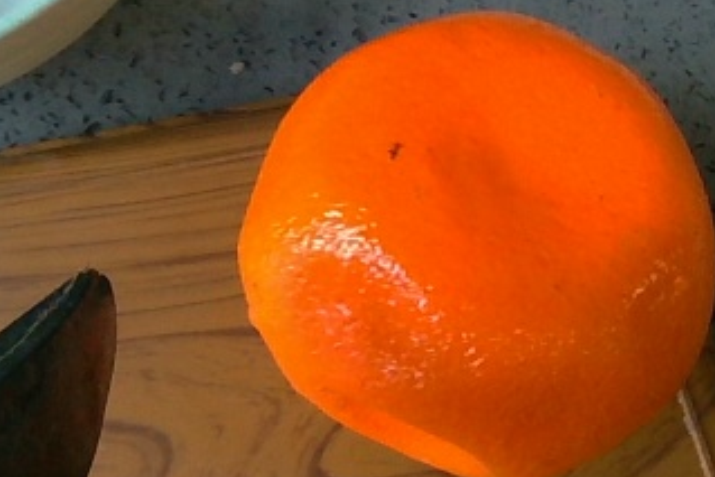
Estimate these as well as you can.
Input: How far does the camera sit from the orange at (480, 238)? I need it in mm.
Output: 116 millimeters
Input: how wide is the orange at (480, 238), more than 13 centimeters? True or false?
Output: false
